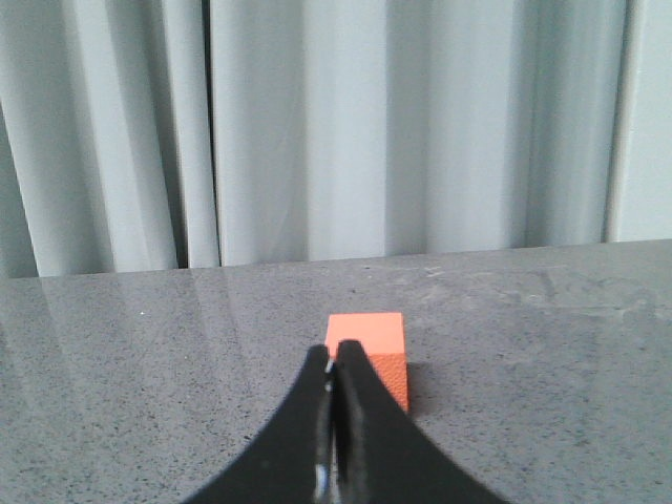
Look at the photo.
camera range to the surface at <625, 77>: 26 in
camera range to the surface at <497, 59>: 25 in
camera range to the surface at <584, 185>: 28 in
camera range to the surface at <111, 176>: 27 in
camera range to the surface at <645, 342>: 18 in
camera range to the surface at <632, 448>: 14 in
